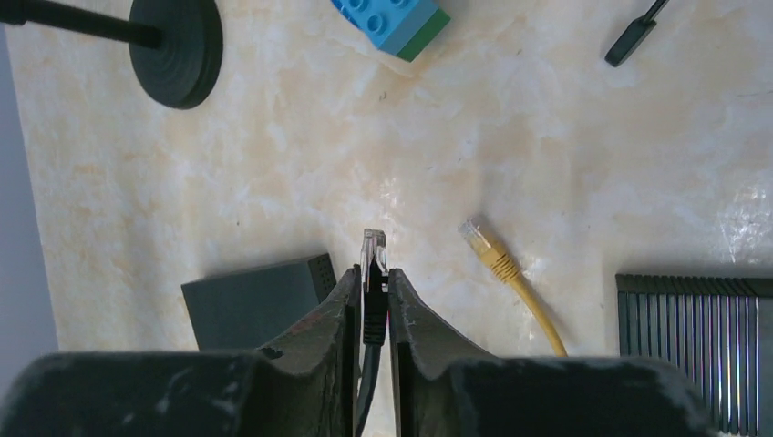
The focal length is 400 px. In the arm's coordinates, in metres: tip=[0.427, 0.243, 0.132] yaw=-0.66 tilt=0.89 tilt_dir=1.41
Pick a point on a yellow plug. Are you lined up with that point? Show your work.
Yellow plug: pixel (489, 249)
Going straight down, the gripper lands at: (465, 237)
Offset right in the picture ~ 0.016 m
Offset up in the picture ~ -0.005 m
Picture right, in the arm's axes = (cos(yaw), sin(yaw)) = (cos(-0.66), sin(-0.66)) = (0.790, -0.613)
Picture up, in the arm's axes = (-sin(yaw), cos(yaw)) = (0.613, 0.790)
Move = offset right * picture right + offset up * picture up = 0.016 * (0.790, -0.613) + (-0.005) * (0.613, 0.790) = (0.010, -0.014) m
Goal = tip + move = (0.427, 0.243) + (0.010, -0.014) = (0.437, 0.229) m
Length of the move = sqrt(0.010**2 + (-0.014)**2) = 0.017 m
Lined up (within 0.02 m)? 0.017 < 0.02, so yes
